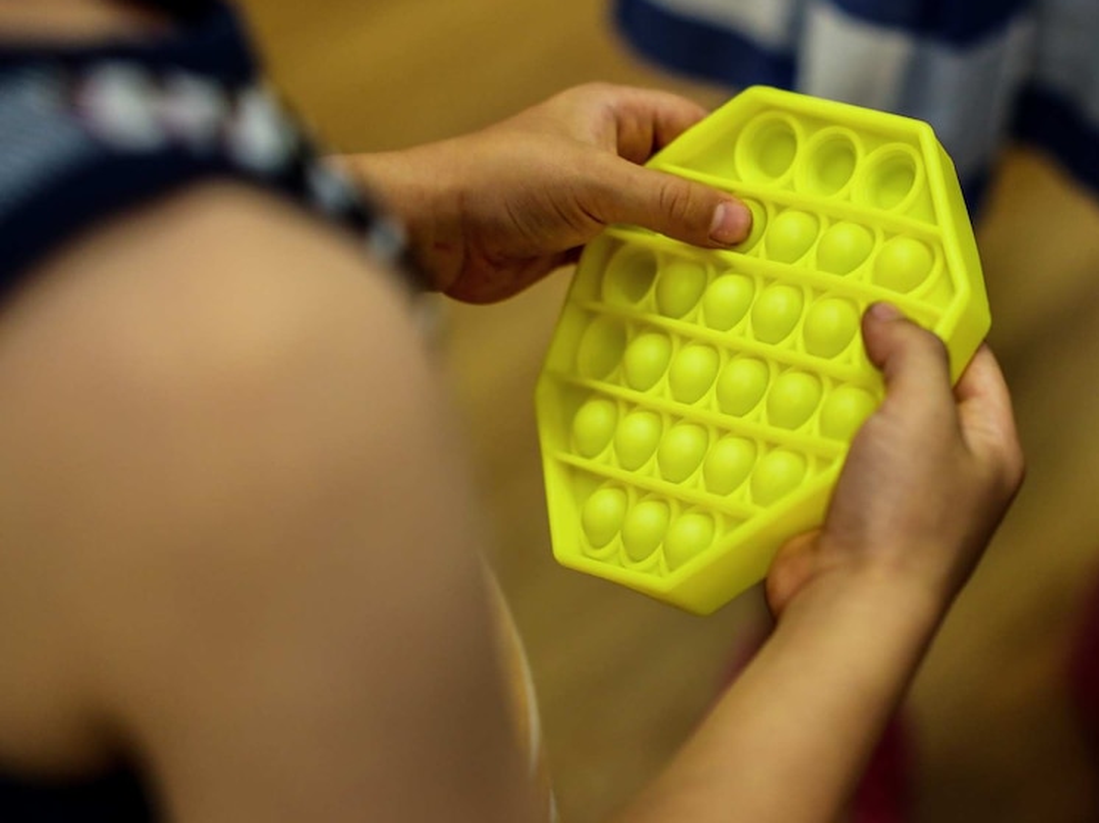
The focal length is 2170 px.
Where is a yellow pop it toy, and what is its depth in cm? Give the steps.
Position in the image: (744, 345)
Endpoints: (590, 570), (903, 119)
Span in the image = sqrt((903 - 590)**2 + (570 - 119)**2) = 549 px
Actual span ~ 12.3 cm
Depth = focal length * actual span / span in the image = 2170 * 12.3 / 549 = 48.6 cm
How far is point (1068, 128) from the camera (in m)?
0.597
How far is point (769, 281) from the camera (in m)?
0.489
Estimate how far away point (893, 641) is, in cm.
43.2
